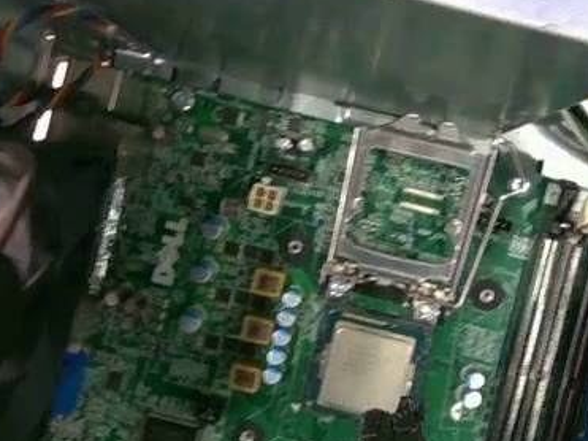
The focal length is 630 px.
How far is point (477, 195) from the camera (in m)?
0.233
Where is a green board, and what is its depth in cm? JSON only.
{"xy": [214, 438], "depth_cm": 24.0}
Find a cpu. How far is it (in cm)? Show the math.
Position in the image: (370, 367)
Edge pixels: (323, 360), (408, 383)
Size in the image = sqrt((408 - 323)^2 + (383 - 360)^2) = 88 px
True size ≈ 3.3 cm
Depth = focal length * true size / size in the image = 630 * 3.3 / 88 = 23.6 cm
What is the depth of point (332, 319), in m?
0.237
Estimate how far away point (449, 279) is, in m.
0.237
